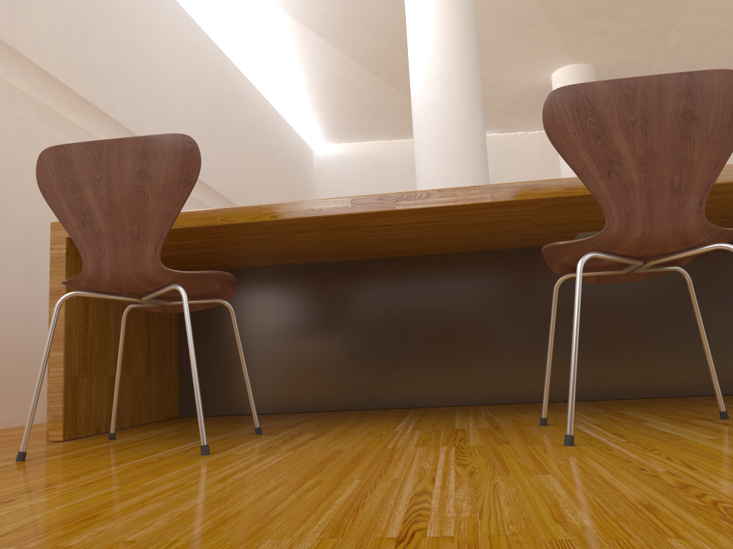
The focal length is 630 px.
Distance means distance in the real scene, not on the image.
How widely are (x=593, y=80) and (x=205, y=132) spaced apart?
394cm

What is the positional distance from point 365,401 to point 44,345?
4.36ft

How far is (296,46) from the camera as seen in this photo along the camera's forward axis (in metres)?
5.74

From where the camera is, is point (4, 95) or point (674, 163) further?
point (4, 95)

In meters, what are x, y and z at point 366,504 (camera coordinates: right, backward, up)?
(0.00, -0.76, -0.28)

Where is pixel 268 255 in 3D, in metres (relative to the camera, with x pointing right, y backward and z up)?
(-0.34, -2.21, 0.07)

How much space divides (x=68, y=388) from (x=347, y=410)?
3.21 feet

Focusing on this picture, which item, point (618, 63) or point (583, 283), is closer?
point (583, 283)

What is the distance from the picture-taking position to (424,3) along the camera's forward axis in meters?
3.73

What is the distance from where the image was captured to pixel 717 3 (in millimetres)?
5370

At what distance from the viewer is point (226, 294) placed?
1.66 m

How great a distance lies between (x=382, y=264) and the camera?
7.81ft

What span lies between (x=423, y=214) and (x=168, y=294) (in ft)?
2.27

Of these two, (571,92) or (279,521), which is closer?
(279,521)

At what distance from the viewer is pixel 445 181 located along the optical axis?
140 inches

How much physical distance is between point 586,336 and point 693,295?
794mm

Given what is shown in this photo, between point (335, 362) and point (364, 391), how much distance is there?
0.50 ft

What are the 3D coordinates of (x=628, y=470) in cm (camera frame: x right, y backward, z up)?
(37, -89, -27)

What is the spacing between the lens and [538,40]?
228 inches

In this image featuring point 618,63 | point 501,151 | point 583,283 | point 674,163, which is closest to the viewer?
point 674,163

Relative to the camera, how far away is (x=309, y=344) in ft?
7.80

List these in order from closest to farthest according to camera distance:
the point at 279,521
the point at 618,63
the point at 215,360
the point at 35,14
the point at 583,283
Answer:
the point at 279,521 → the point at 583,283 → the point at 215,360 → the point at 35,14 → the point at 618,63

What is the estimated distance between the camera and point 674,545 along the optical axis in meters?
0.54
